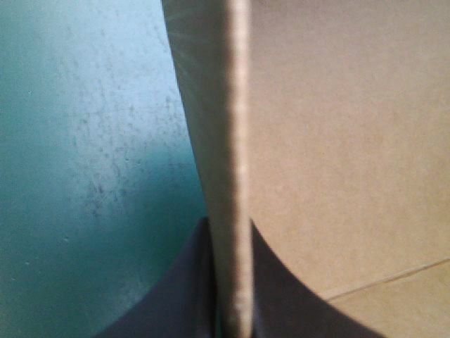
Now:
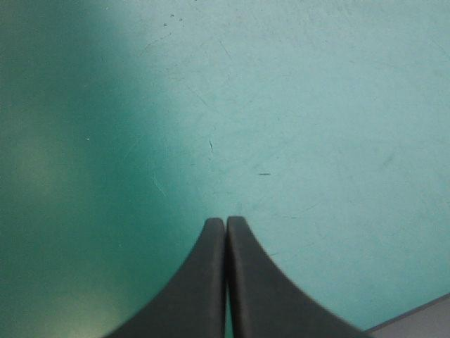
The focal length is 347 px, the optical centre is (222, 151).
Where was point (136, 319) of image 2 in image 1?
on the gripper
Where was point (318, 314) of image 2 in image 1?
on the gripper
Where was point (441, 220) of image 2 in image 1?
out of view
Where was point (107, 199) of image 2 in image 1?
out of view
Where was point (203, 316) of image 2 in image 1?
on the gripper
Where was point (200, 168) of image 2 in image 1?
out of view
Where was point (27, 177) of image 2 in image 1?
out of view
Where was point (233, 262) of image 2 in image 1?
on the gripper
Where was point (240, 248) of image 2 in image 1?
on the gripper
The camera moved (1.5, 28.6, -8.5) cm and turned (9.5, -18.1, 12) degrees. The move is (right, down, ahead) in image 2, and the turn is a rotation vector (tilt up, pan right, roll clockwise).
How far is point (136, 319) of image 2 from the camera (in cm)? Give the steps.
In image 1: it moves with the camera, so can't triangulate
Estimated depth: about 6.5 cm
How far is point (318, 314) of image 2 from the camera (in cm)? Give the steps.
In image 1: it moves with the camera, so can't triangulate
Estimated depth: about 6.4 cm
